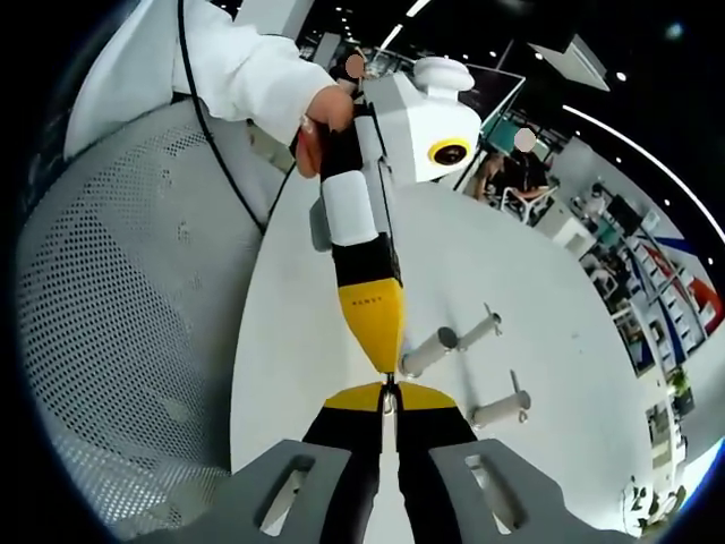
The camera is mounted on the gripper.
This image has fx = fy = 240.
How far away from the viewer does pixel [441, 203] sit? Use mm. 493 millimeters
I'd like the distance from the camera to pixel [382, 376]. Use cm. 19.8 centimeters
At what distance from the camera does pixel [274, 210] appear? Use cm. 28.7 centimeters
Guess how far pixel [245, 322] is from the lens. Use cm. 18.1 centimeters
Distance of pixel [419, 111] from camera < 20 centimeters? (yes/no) yes
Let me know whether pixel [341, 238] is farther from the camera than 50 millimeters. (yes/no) yes
